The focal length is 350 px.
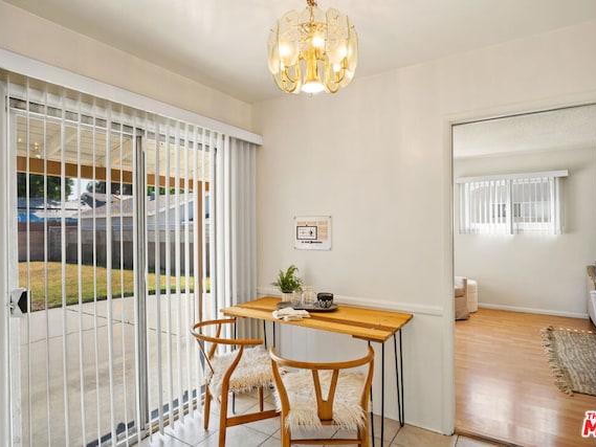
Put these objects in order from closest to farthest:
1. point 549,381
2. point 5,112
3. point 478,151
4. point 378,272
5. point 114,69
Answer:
point 5,112 < point 114,69 < point 378,272 < point 549,381 < point 478,151

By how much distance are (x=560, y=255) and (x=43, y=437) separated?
6548 millimetres

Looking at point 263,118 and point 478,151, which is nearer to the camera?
point 263,118

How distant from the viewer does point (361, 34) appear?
7.13 ft

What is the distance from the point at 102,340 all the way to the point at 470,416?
2.65m

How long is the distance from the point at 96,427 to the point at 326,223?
6.89 ft

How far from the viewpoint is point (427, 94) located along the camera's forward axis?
2.54 meters

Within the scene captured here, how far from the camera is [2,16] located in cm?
181

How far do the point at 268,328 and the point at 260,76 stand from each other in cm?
217

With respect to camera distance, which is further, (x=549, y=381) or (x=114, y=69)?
(x=549, y=381)

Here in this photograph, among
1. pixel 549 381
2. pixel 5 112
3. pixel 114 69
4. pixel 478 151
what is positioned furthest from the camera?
pixel 478 151

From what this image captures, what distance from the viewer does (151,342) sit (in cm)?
247

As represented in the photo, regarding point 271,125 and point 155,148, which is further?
point 271,125

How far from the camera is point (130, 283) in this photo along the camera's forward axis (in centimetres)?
235

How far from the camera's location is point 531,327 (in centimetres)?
493

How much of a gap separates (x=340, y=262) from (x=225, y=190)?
1.17m

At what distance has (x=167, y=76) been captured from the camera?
263cm

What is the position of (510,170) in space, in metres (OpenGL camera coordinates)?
(3.55, 0.89, -5.92)

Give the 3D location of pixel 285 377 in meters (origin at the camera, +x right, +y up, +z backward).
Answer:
(-0.08, -0.97, -2.24)

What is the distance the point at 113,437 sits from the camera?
220 cm

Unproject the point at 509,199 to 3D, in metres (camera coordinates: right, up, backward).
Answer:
(3.49, 0.40, -5.85)

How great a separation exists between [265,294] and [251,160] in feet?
4.16

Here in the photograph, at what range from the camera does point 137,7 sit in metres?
1.88
